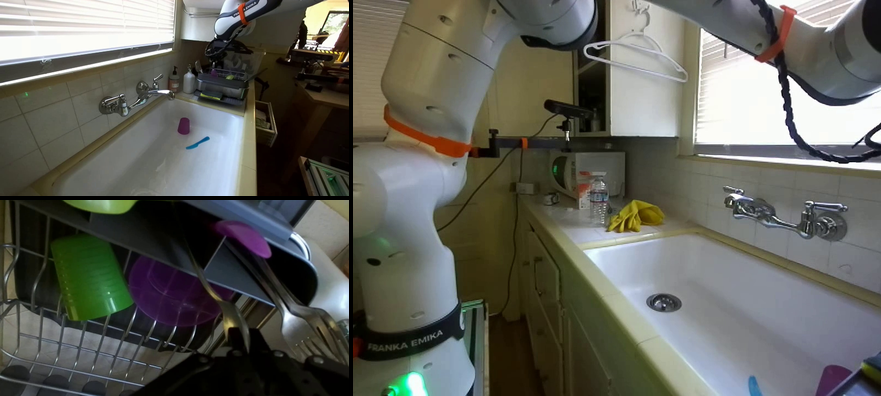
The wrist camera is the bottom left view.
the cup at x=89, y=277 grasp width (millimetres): 66
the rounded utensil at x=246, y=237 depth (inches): 5.7
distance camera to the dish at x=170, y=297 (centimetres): 34.5
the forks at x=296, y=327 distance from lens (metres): 0.226
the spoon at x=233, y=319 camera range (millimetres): 168
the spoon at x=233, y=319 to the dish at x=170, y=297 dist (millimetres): 191
